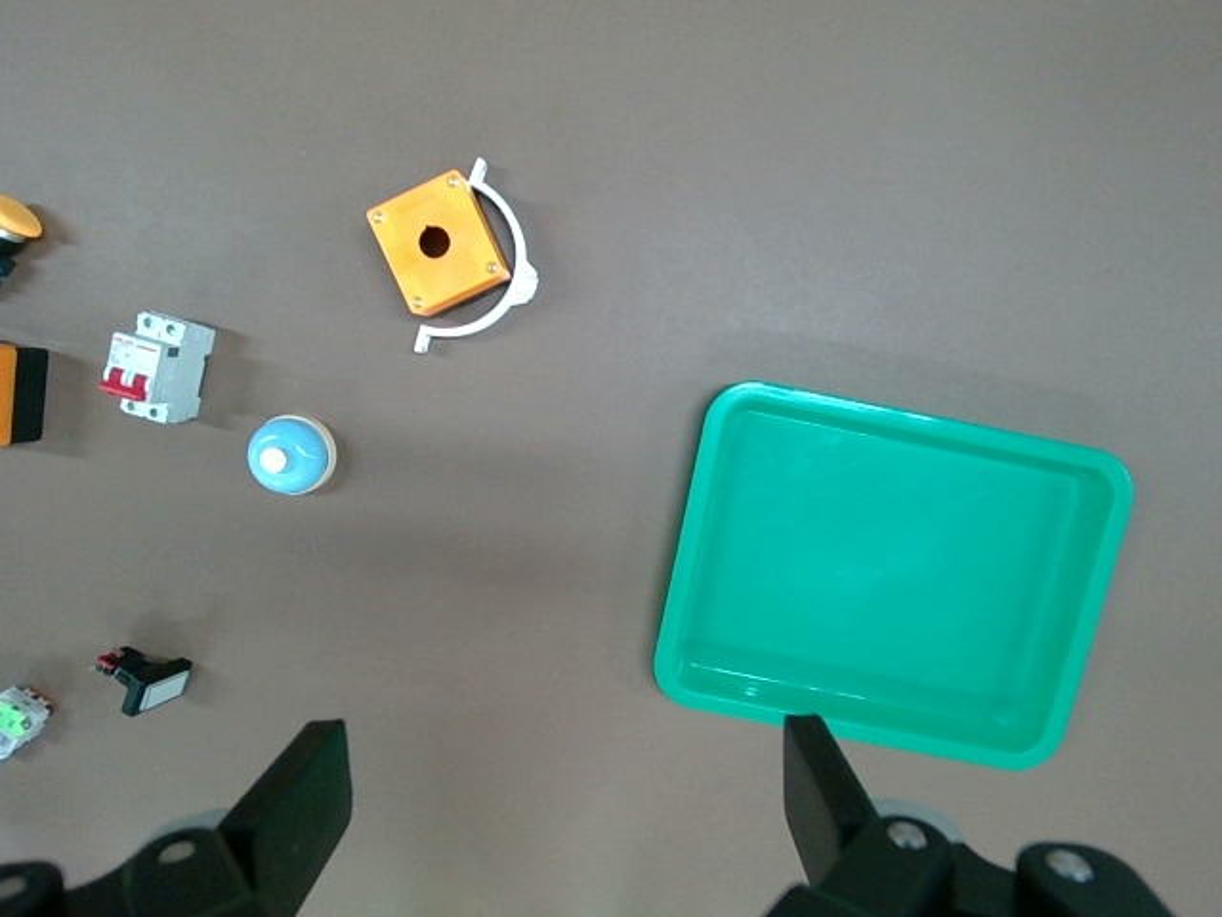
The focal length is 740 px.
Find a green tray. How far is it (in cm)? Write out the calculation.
Location: (888, 564)
Endpoints: (680, 535), (1098, 619)
Size in pixels = sqrt((1098 - 680)**2 + (619 - 535)**2) = 426 px
True size ~ 33.0 cm
Depth = focal length * true size / size in pixels = 740 * 33.0 / 426 = 57.3 cm
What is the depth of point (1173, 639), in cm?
59.5
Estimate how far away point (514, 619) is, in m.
0.611
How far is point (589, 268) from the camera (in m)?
0.570
